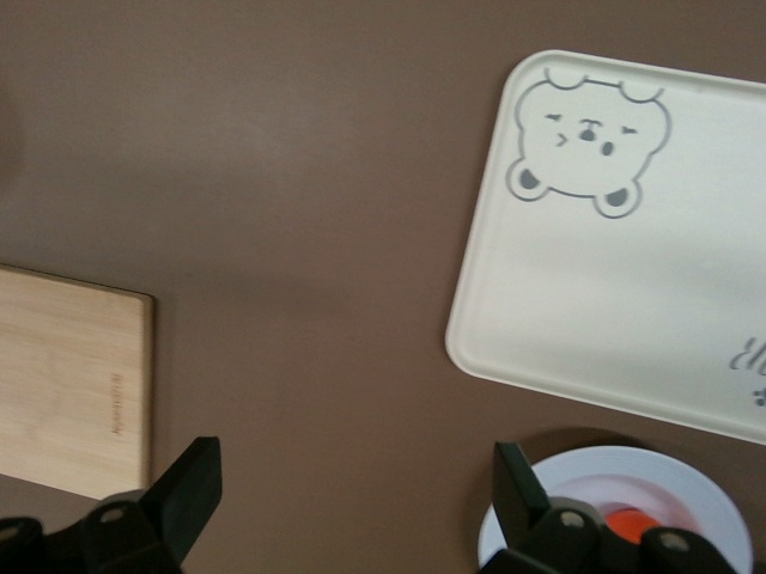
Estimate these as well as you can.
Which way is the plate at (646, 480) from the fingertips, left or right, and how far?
right: 9.0 in
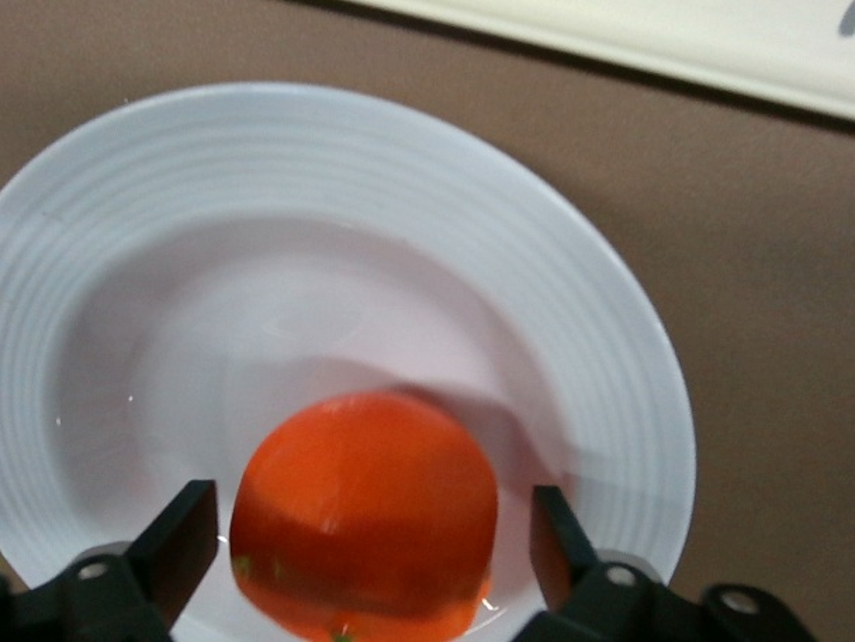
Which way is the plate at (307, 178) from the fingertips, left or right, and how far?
left: 0.5 in
